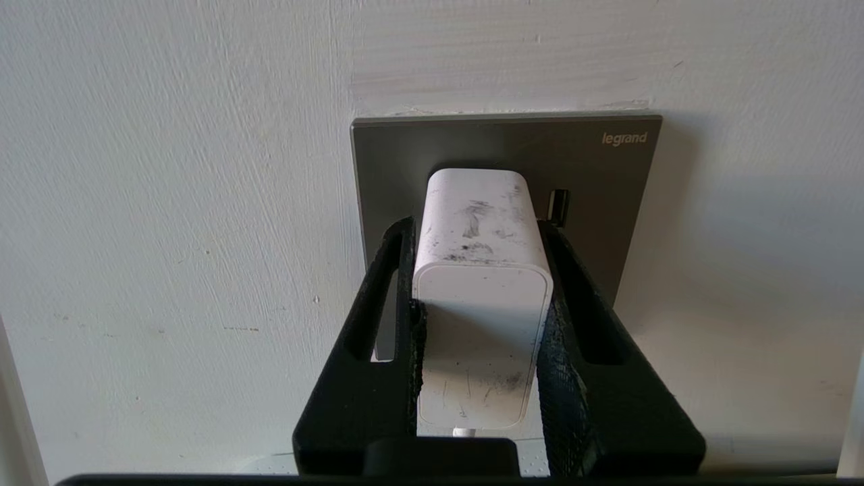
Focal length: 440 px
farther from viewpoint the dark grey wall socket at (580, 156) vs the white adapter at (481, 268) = The dark grey wall socket
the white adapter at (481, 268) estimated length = 7 centimetres
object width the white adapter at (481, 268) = 3 centimetres
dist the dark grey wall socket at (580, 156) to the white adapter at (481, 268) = 6 centimetres
